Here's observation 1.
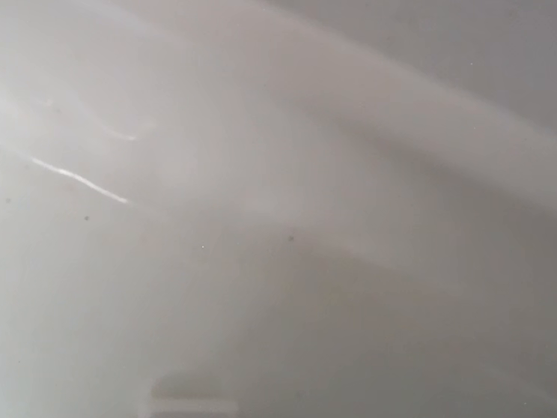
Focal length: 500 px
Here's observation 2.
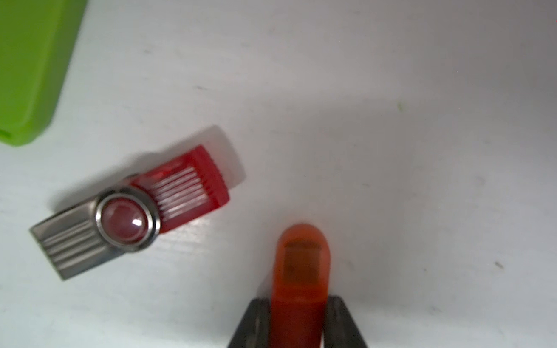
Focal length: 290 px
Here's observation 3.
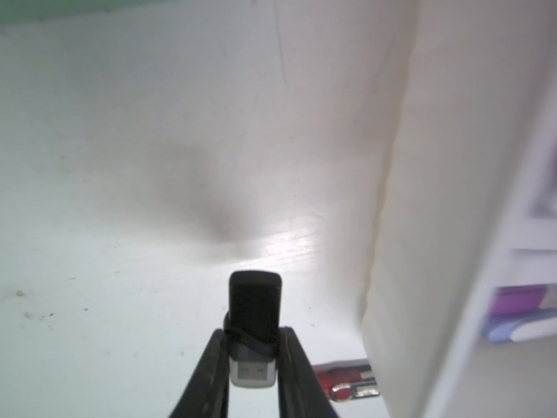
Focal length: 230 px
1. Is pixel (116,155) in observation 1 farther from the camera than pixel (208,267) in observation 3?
no
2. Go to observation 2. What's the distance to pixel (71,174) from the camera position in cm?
8.4 cm
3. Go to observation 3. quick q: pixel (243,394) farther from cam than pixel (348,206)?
yes
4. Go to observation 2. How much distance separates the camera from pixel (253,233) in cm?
9.1 cm
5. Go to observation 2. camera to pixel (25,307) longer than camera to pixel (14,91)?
yes
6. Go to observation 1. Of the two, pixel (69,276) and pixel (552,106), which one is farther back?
pixel (552,106)
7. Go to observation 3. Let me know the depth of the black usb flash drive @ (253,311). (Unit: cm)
8.7 cm
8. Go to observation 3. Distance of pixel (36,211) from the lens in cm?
10.3 cm
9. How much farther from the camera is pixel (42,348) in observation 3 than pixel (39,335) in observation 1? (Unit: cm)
4.6 cm
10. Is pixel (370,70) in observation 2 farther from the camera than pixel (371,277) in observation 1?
no
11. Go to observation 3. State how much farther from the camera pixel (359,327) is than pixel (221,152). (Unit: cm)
5.1 cm
